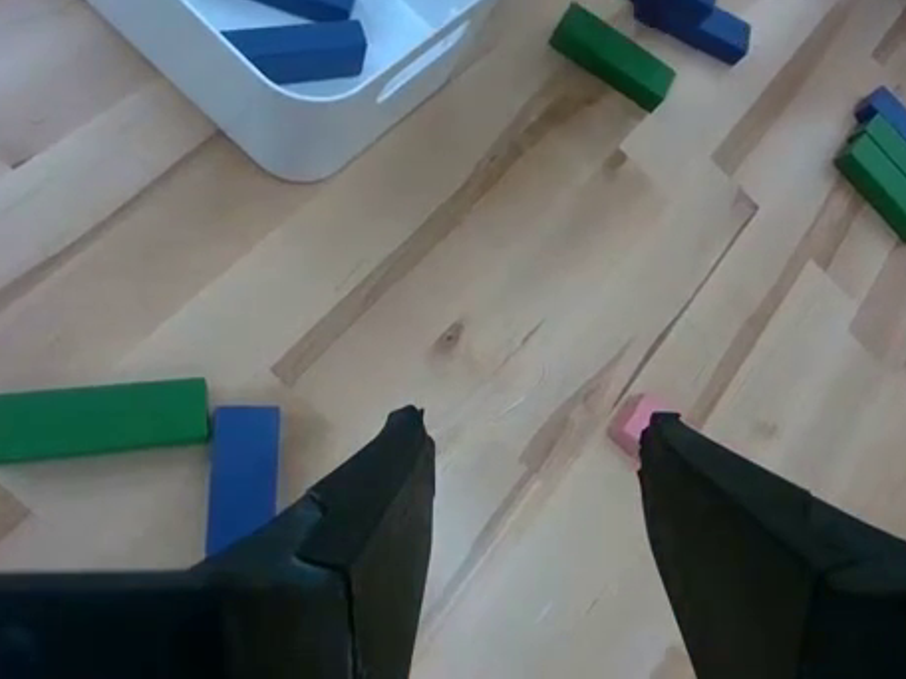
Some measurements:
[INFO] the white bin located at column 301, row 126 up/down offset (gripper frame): up: 4.4 cm
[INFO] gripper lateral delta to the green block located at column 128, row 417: left: 14.2 cm
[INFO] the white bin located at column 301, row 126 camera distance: 24.4 cm
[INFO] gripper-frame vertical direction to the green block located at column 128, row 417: down
